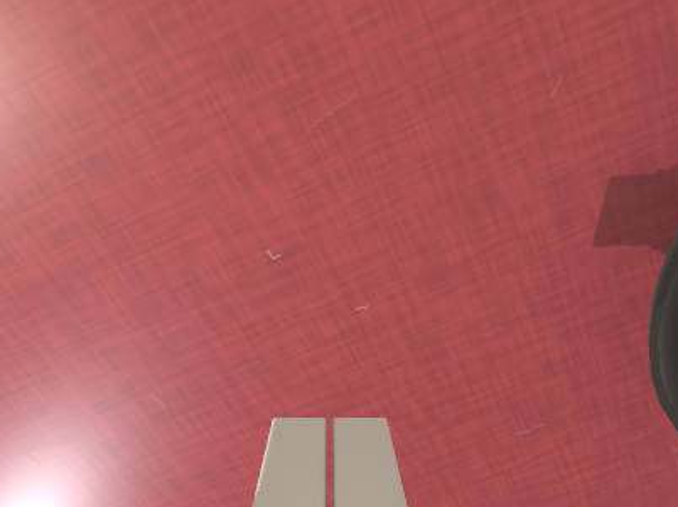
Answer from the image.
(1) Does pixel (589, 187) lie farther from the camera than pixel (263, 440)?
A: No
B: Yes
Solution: A
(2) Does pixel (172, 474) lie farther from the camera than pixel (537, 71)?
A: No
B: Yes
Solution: B
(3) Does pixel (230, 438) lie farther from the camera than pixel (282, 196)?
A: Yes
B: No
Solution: A
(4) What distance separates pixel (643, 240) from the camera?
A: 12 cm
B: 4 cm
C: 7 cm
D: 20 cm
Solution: D
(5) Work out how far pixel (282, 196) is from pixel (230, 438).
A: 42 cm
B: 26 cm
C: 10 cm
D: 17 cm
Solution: C
